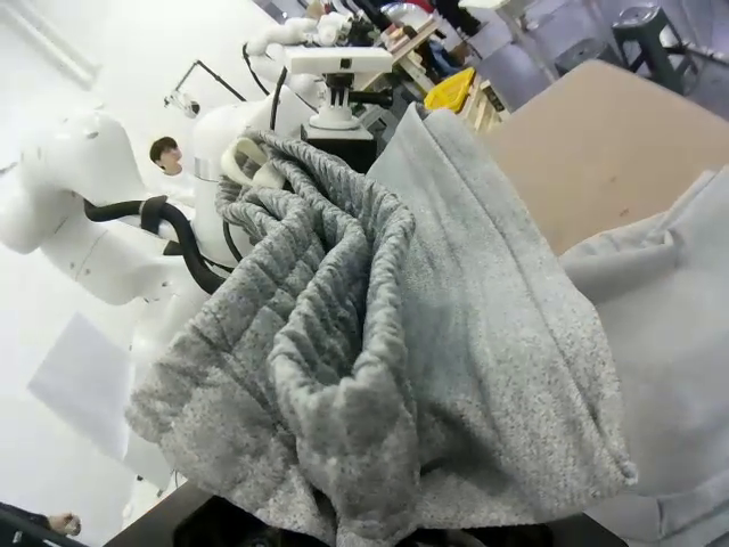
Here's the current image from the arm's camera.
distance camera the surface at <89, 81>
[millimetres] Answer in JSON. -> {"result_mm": 3176}
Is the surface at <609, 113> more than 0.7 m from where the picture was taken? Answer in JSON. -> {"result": false}
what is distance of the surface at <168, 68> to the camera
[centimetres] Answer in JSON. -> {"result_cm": 333.2}
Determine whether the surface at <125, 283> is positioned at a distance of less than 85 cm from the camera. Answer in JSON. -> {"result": true}
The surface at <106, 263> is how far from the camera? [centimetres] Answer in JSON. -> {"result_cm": 64.6}
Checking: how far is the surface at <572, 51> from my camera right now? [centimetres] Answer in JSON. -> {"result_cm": 156.1}
